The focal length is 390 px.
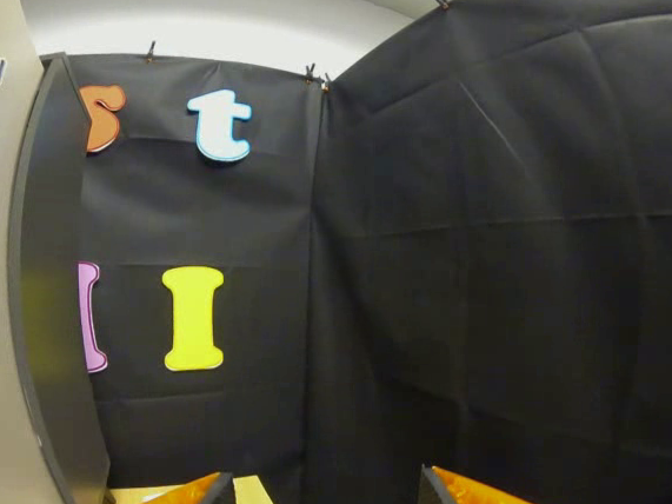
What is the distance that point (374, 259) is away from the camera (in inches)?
34.73

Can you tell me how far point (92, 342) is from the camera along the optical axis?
2.481 ft

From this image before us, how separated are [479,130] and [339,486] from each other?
1.102 metres

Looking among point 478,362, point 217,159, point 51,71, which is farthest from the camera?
point 217,159

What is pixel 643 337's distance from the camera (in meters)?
0.356

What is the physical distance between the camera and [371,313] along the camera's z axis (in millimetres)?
885

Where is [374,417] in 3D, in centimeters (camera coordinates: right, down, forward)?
(9.9, 45.2, 83.3)

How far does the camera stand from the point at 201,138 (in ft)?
3.146

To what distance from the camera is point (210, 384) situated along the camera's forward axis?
3.075 feet

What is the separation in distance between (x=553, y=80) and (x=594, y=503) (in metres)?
0.740

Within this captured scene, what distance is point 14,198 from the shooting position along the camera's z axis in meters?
0.341

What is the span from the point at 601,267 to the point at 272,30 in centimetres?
129.7

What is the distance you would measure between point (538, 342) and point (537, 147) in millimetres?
341

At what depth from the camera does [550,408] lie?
45.7cm

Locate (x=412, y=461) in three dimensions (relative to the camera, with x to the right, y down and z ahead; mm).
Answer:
(176, 511, 697)

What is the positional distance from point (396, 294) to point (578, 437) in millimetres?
502

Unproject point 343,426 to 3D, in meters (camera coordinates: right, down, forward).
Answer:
(0.024, 0.544, 0.939)

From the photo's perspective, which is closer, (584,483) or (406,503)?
(584,483)

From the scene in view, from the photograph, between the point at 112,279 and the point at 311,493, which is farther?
the point at 311,493

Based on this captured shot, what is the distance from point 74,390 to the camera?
49.6 centimetres

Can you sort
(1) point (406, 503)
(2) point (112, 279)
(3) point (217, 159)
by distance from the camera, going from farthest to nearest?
(3) point (217, 159), (2) point (112, 279), (1) point (406, 503)

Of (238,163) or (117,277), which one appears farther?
(238,163)

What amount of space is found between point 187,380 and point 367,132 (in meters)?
0.886
